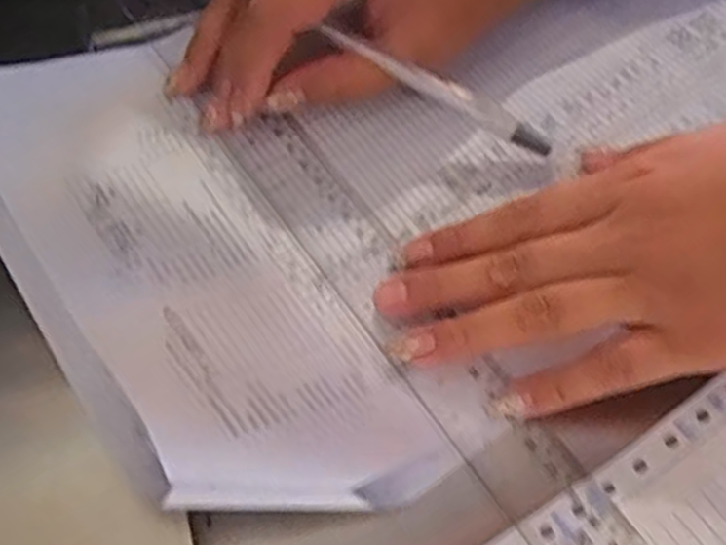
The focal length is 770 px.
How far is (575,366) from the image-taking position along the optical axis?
0.240 m

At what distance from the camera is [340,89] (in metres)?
0.304

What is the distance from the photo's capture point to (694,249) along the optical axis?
0.216 meters

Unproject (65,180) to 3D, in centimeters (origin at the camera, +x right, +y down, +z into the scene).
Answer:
(-10.6, -3.3, 28.3)

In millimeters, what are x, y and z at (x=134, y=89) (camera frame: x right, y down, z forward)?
(-93, -75, 320)

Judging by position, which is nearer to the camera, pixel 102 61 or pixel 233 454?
pixel 233 454

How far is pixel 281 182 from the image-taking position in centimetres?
30.1

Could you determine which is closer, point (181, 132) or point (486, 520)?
point (486, 520)

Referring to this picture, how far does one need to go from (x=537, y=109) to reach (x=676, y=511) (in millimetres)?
169

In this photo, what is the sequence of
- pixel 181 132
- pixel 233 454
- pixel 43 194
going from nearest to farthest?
pixel 233 454 < pixel 43 194 < pixel 181 132

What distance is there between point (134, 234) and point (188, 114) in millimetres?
67

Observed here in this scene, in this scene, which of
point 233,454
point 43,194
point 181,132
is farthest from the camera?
point 181,132

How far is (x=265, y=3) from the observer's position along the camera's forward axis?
0.274m

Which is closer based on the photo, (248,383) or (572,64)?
(248,383)

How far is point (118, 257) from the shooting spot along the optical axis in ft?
0.865

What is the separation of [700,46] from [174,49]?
228mm

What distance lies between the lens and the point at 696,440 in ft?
0.779

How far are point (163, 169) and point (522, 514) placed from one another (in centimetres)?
18.2

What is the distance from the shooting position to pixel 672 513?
230 mm

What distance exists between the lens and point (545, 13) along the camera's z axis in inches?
13.60

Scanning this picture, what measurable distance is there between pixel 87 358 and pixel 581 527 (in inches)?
6.34

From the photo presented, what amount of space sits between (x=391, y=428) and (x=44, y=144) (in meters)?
0.164

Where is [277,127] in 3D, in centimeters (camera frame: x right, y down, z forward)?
(-3.5, -5.9, 31.5)
